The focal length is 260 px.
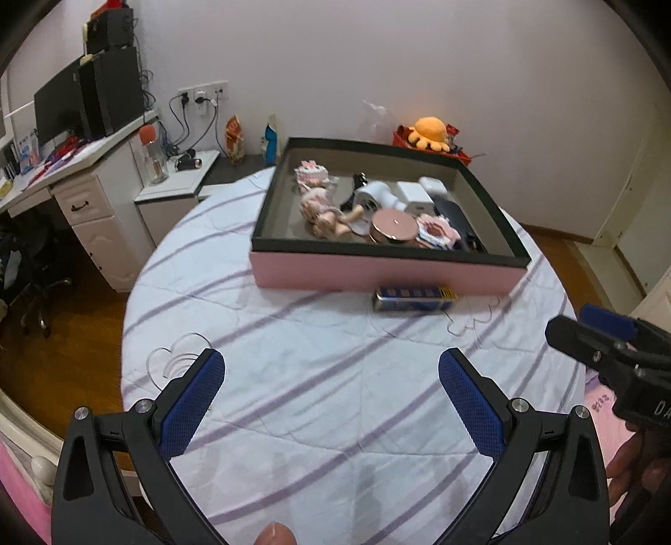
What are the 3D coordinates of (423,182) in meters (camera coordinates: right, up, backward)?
(0.143, 0.143, -0.360)

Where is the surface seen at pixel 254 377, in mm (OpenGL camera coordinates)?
(-58, -77, -182)

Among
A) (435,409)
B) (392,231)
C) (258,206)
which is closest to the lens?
(435,409)

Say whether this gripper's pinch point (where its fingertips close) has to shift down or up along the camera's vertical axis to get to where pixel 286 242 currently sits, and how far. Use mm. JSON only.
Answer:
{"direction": "up", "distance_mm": 62}

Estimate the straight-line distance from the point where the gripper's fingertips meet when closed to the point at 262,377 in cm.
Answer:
8.4

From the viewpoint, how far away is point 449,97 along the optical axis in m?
0.923

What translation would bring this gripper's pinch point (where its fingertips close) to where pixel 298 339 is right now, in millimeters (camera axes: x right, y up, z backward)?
(-25, -17, -76)

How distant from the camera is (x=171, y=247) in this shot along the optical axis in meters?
0.262

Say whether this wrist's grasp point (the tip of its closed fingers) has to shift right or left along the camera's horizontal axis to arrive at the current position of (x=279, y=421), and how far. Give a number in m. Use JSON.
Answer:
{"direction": "left", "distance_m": 0.035}

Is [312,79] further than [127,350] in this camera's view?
Yes

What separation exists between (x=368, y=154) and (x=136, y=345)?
0.390m

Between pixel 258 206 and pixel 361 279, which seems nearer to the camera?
pixel 361 279

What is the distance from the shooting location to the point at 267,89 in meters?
0.887

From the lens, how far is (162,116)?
87.4 centimetres

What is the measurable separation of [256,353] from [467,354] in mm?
185

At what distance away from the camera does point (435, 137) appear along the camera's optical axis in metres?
0.925

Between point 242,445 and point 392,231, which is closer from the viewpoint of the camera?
point 242,445

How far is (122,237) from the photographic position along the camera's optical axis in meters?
0.770

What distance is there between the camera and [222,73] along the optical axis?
795mm

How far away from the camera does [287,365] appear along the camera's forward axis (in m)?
0.191

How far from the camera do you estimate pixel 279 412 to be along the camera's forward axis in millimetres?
166

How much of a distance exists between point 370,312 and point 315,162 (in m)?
0.258

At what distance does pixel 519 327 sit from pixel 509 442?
0.771ft

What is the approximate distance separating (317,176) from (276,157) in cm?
81.5

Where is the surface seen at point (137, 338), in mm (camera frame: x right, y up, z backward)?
(-178, -58, -186)

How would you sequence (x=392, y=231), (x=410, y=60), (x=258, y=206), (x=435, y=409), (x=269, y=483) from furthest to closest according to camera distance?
(x=410, y=60) → (x=258, y=206) → (x=392, y=231) → (x=435, y=409) → (x=269, y=483)

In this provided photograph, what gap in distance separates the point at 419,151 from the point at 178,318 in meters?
0.397
